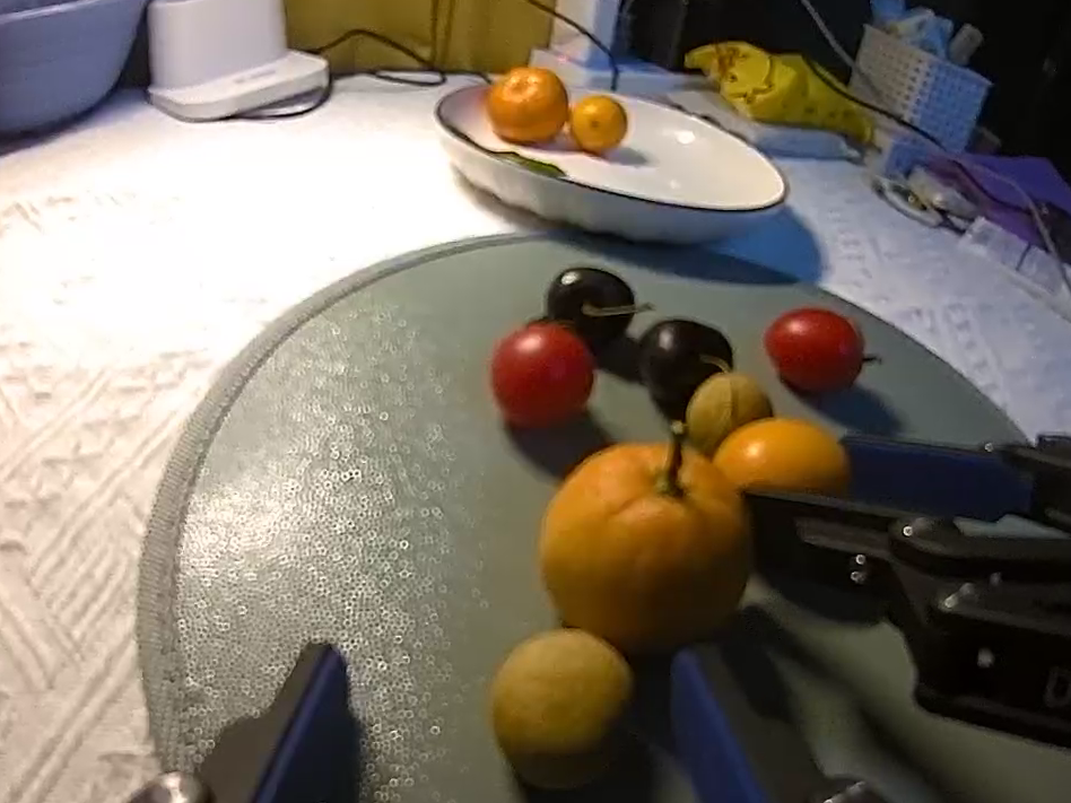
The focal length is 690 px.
(1) Determine which object is narrower in real life: the orange near column 525, row 103 or the tan round fruit near column 564, row 684.
Solution: the tan round fruit
(2) is the lavender bowl near column 55, row 42 down or up from the tan round fruit near column 564, row 684 in the frame
Solution: up
(3) Which way must the lavender bowl near column 55, row 42 move to reach the tan round fruit near column 564, row 684, left or right?
Solution: right
(4) Assuming the tan round fruit near column 564, row 684 stays put, should the orange near column 525, row 103 be carried down or up in the picture to reach it?
Solution: down
(5) which way does the orange near column 525, row 103 need to move to get to the lavender bowl near column 55, row 42? left or right?
Solution: left
(6) With the tan round fruit near column 564, row 684 as the destination, does the lavender bowl near column 55, row 42 travel closer to the camera or farther from the camera?
Solution: closer
(7) Would carrying the tan round fruit near column 564, row 684 to the orange near column 525, row 103 move it farther from the camera or closer to the camera?
Solution: farther
